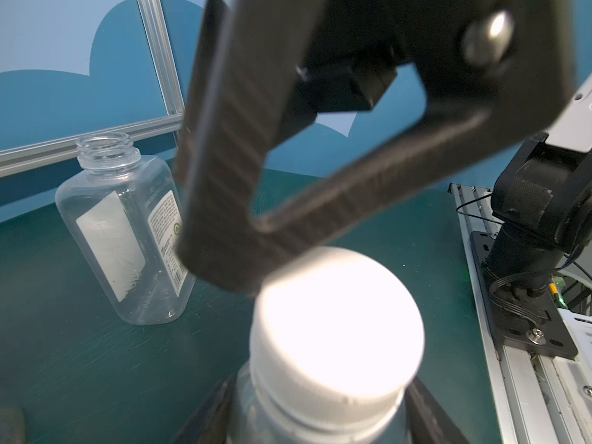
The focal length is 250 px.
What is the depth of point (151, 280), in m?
0.222
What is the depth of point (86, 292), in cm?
27.9
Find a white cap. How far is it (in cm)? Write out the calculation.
Pixel: (338, 344)
Endpoints: (250, 332), (421, 360)
Apparent size = √((421 - 250)² + (360 - 332)²) = 173 px
True size ≈ 4.2 cm
Distance = focal length × true size / apparent size = 250 × 4.2 / 173 = 6.1 cm
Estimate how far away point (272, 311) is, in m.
0.064
